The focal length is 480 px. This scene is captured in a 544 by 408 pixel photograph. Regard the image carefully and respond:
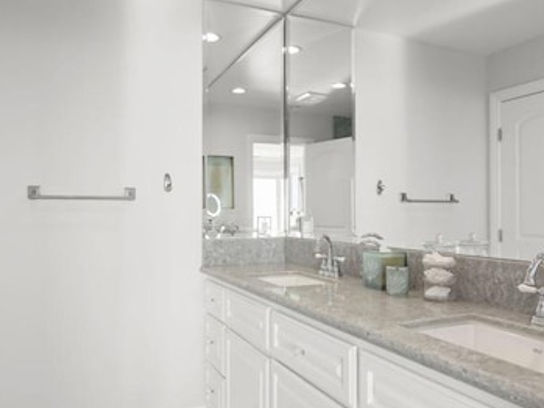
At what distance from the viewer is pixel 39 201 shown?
2.36 metres

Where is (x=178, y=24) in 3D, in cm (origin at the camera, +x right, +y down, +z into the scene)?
(-51, -99, 267)

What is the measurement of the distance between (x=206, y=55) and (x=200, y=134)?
1.52 ft

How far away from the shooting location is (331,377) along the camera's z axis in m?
1.41

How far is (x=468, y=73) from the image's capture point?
1623 mm

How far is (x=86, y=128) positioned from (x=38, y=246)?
0.63 metres

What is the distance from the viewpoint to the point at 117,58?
2525 mm

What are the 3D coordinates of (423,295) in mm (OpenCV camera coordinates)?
(559, 338, 1772)

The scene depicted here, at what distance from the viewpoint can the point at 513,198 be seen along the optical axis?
1467 mm

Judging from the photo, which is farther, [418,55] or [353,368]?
[418,55]

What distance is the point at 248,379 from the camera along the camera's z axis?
6.56ft

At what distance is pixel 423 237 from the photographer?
1.87m

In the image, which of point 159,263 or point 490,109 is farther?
point 159,263

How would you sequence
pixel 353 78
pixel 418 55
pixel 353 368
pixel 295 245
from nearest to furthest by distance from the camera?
pixel 353 368 < pixel 418 55 < pixel 353 78 < pixel 295 245

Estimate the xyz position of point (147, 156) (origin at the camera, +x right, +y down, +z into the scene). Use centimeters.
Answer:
(-66, -25, 257)

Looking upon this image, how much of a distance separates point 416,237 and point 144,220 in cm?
141

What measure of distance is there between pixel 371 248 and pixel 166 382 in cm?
135

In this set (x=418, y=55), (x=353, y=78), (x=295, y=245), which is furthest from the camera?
(x=295, y=245)

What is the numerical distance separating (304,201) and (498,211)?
1.37m

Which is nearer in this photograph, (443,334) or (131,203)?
(443,334)

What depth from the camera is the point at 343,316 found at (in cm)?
139

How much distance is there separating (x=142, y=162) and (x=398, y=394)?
6.08ft

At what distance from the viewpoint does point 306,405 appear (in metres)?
1.55
